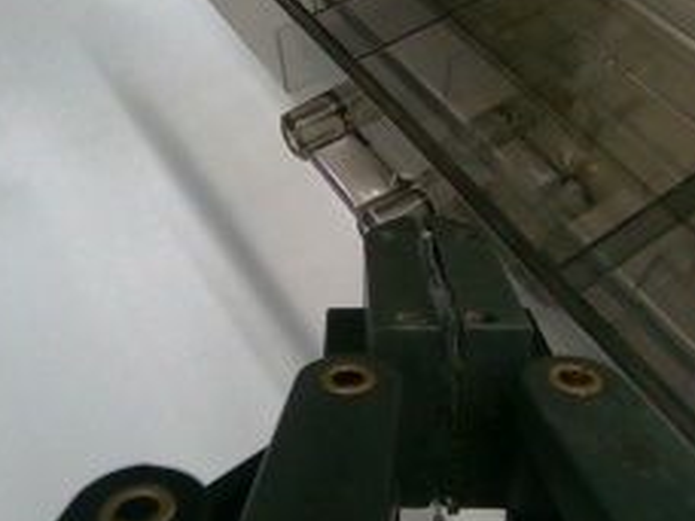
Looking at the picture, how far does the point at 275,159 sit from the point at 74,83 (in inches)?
3.52

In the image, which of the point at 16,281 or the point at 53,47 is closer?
the point at 16,281

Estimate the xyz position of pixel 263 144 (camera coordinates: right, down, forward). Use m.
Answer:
(-0.029, -0.041, 0.230)

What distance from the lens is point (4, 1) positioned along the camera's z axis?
277 mm

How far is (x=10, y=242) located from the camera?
0.715ft

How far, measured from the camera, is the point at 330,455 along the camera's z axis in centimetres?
6.2

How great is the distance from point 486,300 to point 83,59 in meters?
0.228

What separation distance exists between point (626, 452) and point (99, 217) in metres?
0.195

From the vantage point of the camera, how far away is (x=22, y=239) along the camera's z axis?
0.218m

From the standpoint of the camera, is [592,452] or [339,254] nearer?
[592,452]

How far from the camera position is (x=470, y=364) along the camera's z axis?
0.257ft

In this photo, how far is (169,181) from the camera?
8.87 inches

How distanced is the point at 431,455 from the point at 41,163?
0.658 feet

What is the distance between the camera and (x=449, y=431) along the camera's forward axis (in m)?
0.081

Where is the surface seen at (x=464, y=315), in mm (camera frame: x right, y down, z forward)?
(14, 7, 80)

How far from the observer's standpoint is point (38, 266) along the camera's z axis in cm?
21.2

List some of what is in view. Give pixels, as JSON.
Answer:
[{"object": "small clear handle", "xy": [352, 156]}]

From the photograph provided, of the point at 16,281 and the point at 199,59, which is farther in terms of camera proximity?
the point at 199,59
